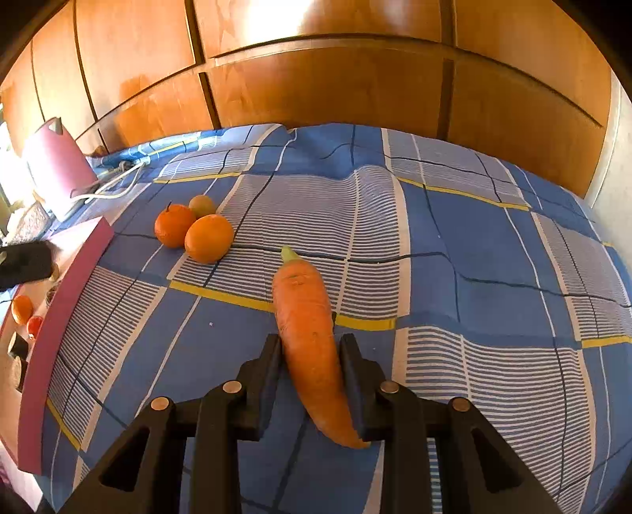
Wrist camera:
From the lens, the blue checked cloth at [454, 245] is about 0.164 m away.
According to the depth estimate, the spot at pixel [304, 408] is 0.106 m from the camera.
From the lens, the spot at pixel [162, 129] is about 0.370 m away.
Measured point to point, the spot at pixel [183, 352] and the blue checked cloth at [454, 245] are 0.206 m apart.
